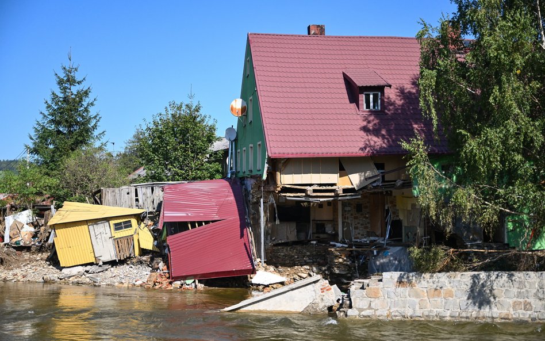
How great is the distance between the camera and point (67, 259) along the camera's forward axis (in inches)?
933

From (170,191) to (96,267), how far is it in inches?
185

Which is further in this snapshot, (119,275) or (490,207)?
(119,275)

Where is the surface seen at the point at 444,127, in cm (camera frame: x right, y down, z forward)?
(532, -134, 1636)

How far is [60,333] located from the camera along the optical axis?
47.0 ft

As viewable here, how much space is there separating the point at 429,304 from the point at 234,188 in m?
12.1

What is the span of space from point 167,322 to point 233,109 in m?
13.0

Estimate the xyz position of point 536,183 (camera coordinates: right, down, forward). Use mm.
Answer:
(7356, 369, 14727)

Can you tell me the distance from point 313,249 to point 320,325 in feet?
22.4

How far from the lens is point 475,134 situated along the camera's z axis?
15.5 m

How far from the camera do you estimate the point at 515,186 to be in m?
14.4

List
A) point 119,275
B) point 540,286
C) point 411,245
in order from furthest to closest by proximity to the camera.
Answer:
1. point 119,275
2. point 411,245
3. point 540,286

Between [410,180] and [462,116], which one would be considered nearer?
[462,116]

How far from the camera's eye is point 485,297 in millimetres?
14945

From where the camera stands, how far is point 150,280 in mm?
22016

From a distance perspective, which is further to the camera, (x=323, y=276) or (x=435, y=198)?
(x=323, y=276)

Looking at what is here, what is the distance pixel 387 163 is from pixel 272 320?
8.42m

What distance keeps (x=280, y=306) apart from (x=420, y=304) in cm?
426

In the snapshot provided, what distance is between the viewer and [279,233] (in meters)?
23.4

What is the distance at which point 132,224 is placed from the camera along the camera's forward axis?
24.6 meters

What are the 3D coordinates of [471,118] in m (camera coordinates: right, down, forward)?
(5.89, -1.54, 15.66)

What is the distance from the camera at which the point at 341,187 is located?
20109mm

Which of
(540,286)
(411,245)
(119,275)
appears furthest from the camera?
(119,275)
